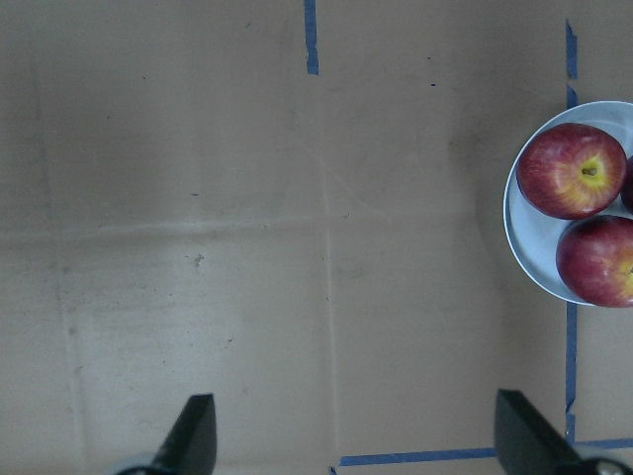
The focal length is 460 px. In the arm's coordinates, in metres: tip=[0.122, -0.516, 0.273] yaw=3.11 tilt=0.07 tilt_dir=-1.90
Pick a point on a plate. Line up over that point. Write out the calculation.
Plate: pixel (532, 233)
Going straight down, the gripper lands at: (328, 289)
Gap right in the picture ≈ 0.189 m
Gap up in the picture ≈ 0.049 m
Picture right, in the arm's axes = (cos(yaw), sin(yaw)) = (cos(3.11), sin(3.11)) = (-1.000, 0.032)
Picture up, in the arm's axes = (-sin(yaw), cos(yaw)) = (-0.032, -1.000)
Move = gap right · picture right + gap up · picture up = 0.189 · (-1.000, 0.032) + 0.049 · (-0.032, -1.000) = (-0.191, -0.043) m
Target = tip + move = (0.122, -0.516) + (-0.191, -0.043) = (-0.069, -0.559) m
Distance to move = √((-0.191)² + (-0.043)²) = 0.196 m
Lined up already (within 0.02 m)? 0.196 ≥ 0.02, so no
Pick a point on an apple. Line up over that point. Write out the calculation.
Apple: pixel (572, 167)
Going straight down, the gripper lands at: (328, 289)
Gap right in the picture ≈ 0.189 m
Gap up in the picture ≈ 0.101 m
Picture right, in the arm's axes = (cos(yaw), sin(yaw)) = (cos(3.11), sin(3.11)) = (-1.000, 0.032)
Picture up, in the arm's axes = (-sin(yaw), cos(yaw)) = (-0.032, -1.000)
Move = gap right · picture right + gap up · picture up = 0.189 · (-1.000, 0.032) + 0.101 · (-0.032, -1.000) = (-0.192, -0.095) m
Target = tip + move = (0.122, -0.516) + (-0.192, -0.095) = (-0.070, -0.611) m
Distance to move = √((-0.192)² + (-0.095)²) = 0.214 m
Lined up already (within 0.02 m)? 0.214 ≥ 0.02, so no
